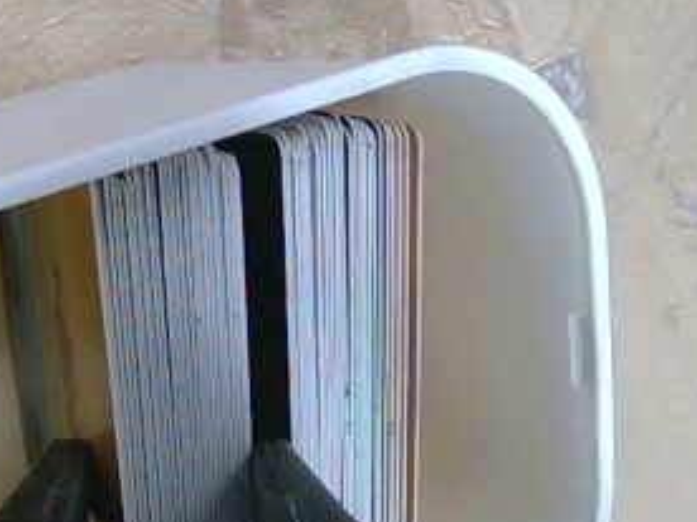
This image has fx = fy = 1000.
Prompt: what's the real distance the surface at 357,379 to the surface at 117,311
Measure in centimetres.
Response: 4.1 cm.

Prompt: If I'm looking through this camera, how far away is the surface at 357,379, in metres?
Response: 0.149 m.

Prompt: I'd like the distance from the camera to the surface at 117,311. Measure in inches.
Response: 4.9 in.

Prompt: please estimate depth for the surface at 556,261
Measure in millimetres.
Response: 153 mm.

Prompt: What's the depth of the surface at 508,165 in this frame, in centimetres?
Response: 15.2 cm.

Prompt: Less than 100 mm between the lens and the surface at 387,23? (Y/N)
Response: N.

